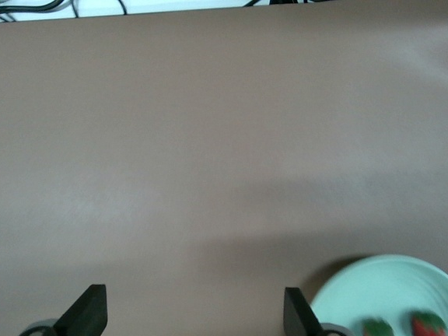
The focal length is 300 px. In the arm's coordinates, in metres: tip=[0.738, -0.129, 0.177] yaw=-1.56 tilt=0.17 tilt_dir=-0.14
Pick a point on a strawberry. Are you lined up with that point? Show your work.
Strawberry: at (427, 324)
Going straight down, the gripper lands at: (202, 256)
Gap right in the picture: about 0.243 m
Gap up in the picture: about -0.076 m
Picture right, in the arm's axes = (cos(yaw), sin(yaw)) = (cos(-1.56), sin(-1.56)) = (0.011, -1.000)
Picture up, in the arm's axes = (-sin(yaw), cos(yaw)) = (1.000, 0.011)
Move = gap right * picture right + gap up * picture up = 0.243 * (0.011, -1.000) + (-0.076) * (1.000, 0.011) = (-0.073, -0.244) m
Target = tip + move = (0.738, -0.129) + (-0.073, -0.244) = (0.665, -0.373) m
Length of the move = sqrt((-0.073)^2 + (-0.244)^2) = 0.255 m
Lined up (within 0.02 m)? 0.255 >= 0.02, so no
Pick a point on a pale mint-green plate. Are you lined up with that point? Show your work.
Pale mint-green plate: at (386, 287)
Going straight down, the gripper lands at: (202, 256)
Gap right in the picture: about 0.210 m
Gap up in the picture: about -0.039 m
Picture right, in the arm's axes = (cos(yaw), sin(yaw)) = (cos(-1.56), sin(-1.56)) = (0.011, -1.000)
Picture up, in the arm's axes = (-sin(yaw), cos(yaw)) = (1.000, 0.011)
Move = gap right * picture right + gap up * picture up = 0.210 * (0.011, -1.000) + (-0.039) * (1.000, 0.011) = (-0.037, -0.210) m
Target = tip + move = (0.738, -0.129) + (-0.037, -0.210) = (0.701, -0.339) m
Length of the move = sqrt((-0.037)^2 + (-0.210)^2) = 0.213 m
Lined up (within 0.02 m)? 0.213 >= 0.02, so no
